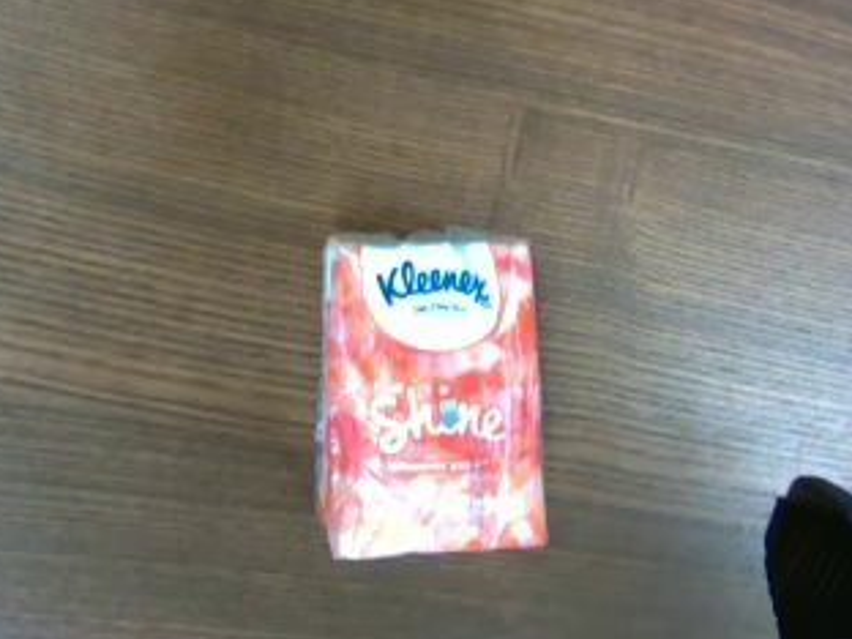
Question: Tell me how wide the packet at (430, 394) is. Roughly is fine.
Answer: 0.05 m

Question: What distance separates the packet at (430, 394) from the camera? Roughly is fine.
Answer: 0.21 m

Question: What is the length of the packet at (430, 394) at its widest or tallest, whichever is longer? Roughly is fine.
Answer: 0.07 m

